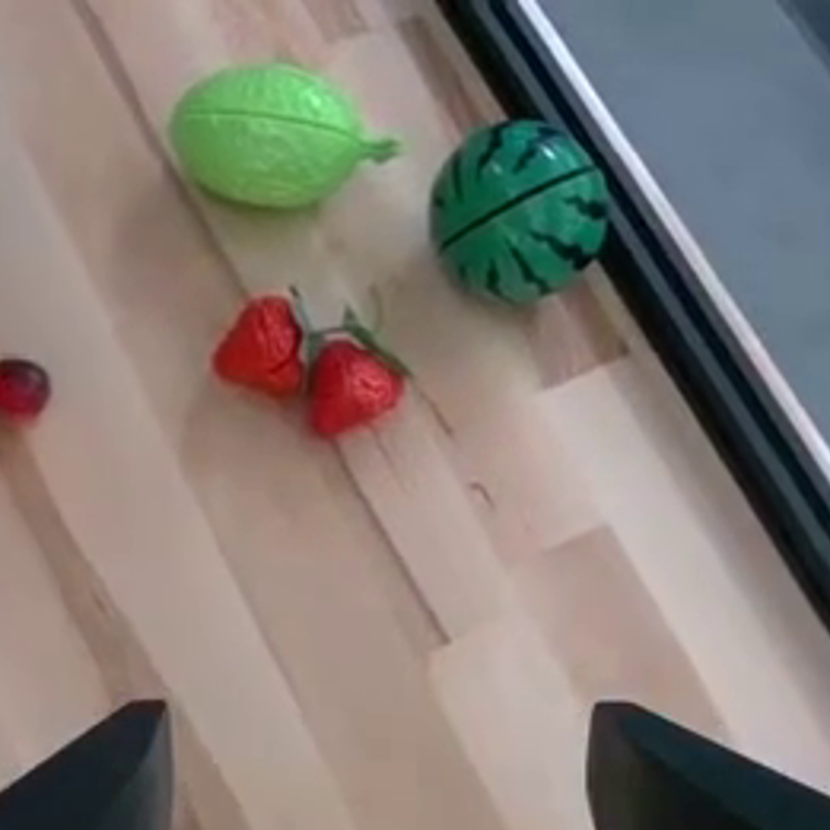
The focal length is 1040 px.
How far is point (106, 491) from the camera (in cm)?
36.0
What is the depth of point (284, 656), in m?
0.35
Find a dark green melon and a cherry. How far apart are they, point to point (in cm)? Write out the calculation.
Dark green melon: at (523, 208), depth ≈ 34.4 cm
Cherry: at (14, 389), depth ≈ 34.8 cm
Offset across the image ≈ 18.0 cm
Depth offset = 34.8 − 34.4 = 0.4 cm
Distance = √(offset across the image² + depth offset²) = √(18.0² + 0.4²) = 18.0 cm
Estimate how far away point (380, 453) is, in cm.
37.4
